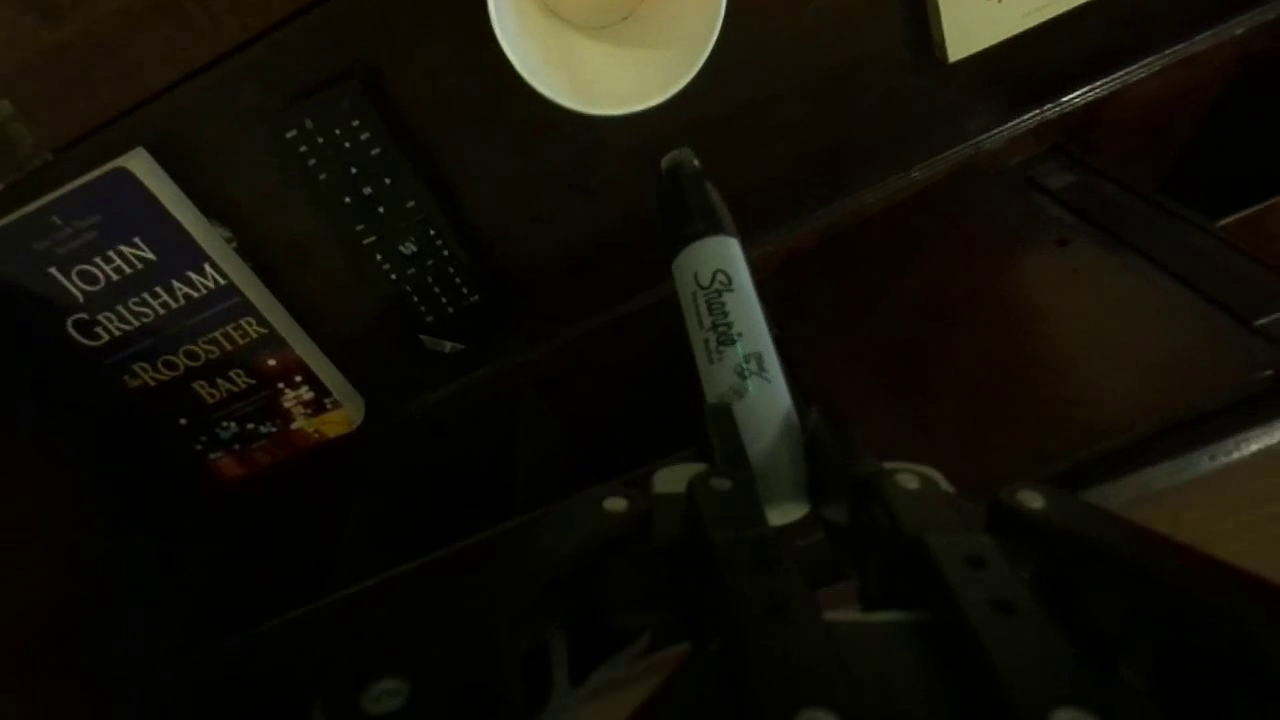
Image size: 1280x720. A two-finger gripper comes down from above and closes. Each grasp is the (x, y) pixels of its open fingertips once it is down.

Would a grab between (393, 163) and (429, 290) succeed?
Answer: No

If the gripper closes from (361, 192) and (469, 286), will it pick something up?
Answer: No

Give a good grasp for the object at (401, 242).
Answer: [[343, 253], [491, 228]]

